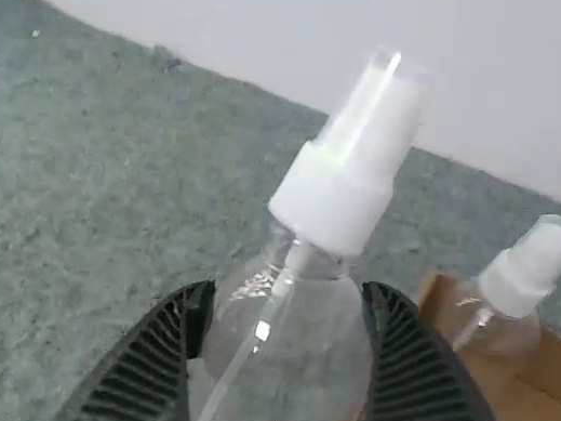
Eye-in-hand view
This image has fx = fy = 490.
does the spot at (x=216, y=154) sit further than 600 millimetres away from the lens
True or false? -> false
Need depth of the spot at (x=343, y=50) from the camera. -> approx. 540 millimetres
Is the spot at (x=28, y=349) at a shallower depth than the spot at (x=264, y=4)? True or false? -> true
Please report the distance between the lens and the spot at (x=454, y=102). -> approx. 520 millimetres
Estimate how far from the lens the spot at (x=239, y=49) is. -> approx. 594 millimetres
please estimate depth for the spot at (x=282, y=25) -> approx. 553 millimetres
